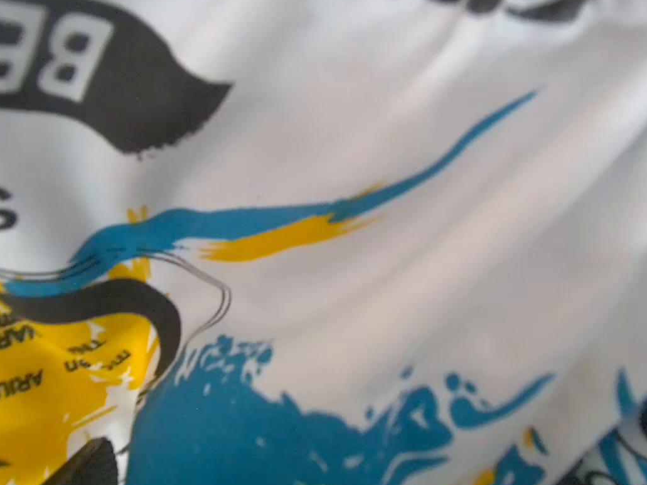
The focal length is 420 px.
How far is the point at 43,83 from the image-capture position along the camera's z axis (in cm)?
6.0

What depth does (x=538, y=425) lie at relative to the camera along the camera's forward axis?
0.07m

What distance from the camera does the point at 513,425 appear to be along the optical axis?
0.07 metres

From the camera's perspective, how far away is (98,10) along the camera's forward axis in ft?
0.18

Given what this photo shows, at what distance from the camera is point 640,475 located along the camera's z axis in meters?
0.08
